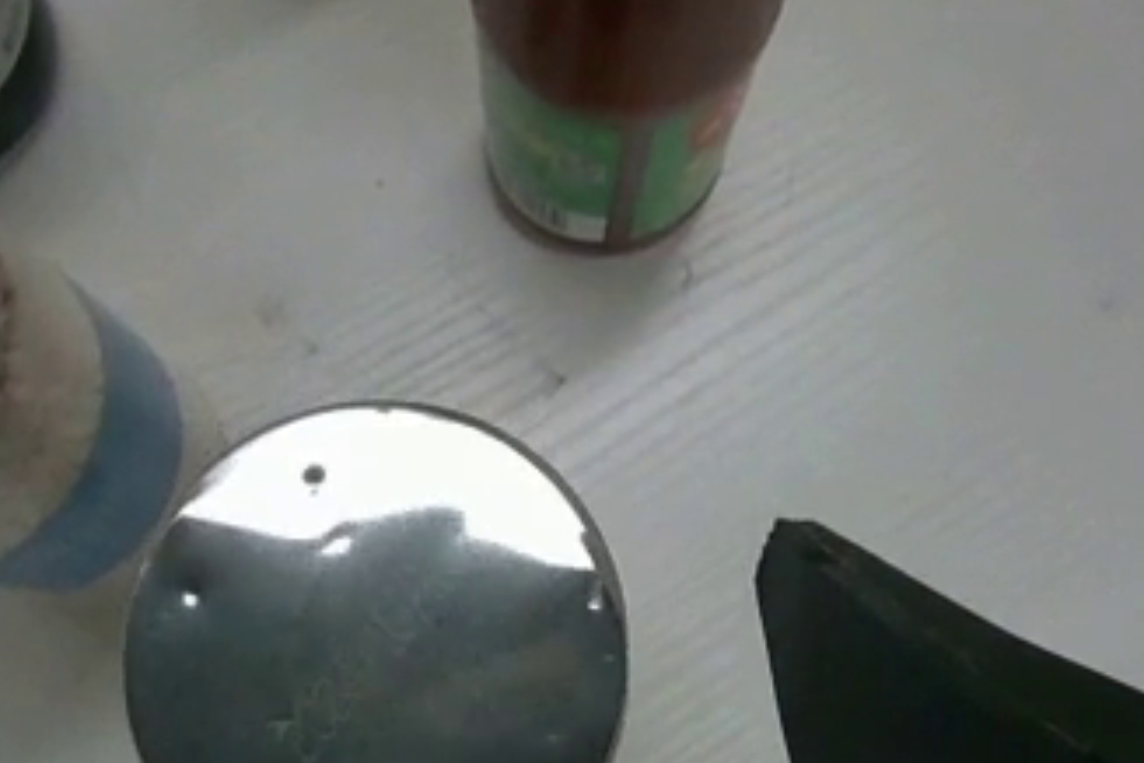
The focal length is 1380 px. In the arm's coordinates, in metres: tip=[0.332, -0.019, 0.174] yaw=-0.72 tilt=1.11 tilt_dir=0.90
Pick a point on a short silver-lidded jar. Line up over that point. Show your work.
Short silver-lidded jar: at (379, 607)
Going straight down, the gripper lands at: (371, 565)
Gap right in the picture ≈ 0.000 m
Gap up in the picture ≈ -0.005 m
Picture right, in the arm's axes = (cos(yaw), sin(yaw)) = (cos(-0.72), sin(-0.72)) = (0.752, -0.659)
Picture up, in the arm's axes = (-sin(yaw), cos(yaw)) = (0.659, 0.752)
Move = gap right · picture right + gap up · picture up = 0.000 · (0.752, -0.659) + (-0.005) · (0.659, 0.752) = (-0.003, -0.004) m
Goal = tip + move = (0.332, -0.019) + (-0.003, -0.004) = (0.329, -0.023) m
Distance to move = √((-0.003)² + (-0.004)²) = 0.005 m
Lined up already (within 0.02 m)? 0.005 < 0.02, so yes
